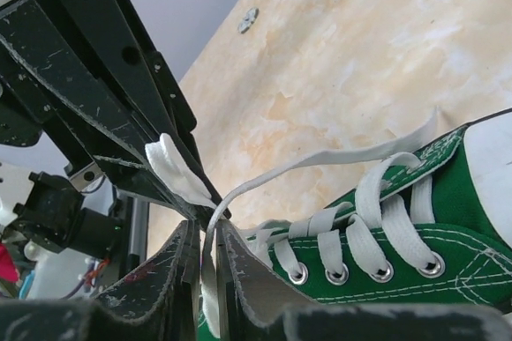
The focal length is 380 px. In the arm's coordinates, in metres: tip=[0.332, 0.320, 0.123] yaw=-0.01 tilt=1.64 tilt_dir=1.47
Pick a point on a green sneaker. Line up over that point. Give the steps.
Green sneaker: pixel (459, 226)
Going straight down, the gripper lands at: (206, 227)
Error right in the image ≈ 0.067 m
Error up in the image ≈ -0.011 m
Image right, in the arm's axes = (cos(yaw), sin(yaw)) = (cos(-0.01), sin(-0.01)) = (1.000, -0.010)
Image up, in the arm's axes = (-sin(yaw), cos(yaw)) = (0.010, 1.000)
Move = error right × image right + error up × image up = 0.067 × (1.000, -0.010) + (-0.011) × (0.010, 1.000) = (0.067, -0.012) m
New position = tip + move = (0.332, 0.320) + (0.067, -0.012) = (0.399, 0.308) m
Length of the move = √(0.067² + (-0.012)²) = 0.068 m
Lined up before the move (within 0.02 m)? 0.068 ≥ 0.02, so no
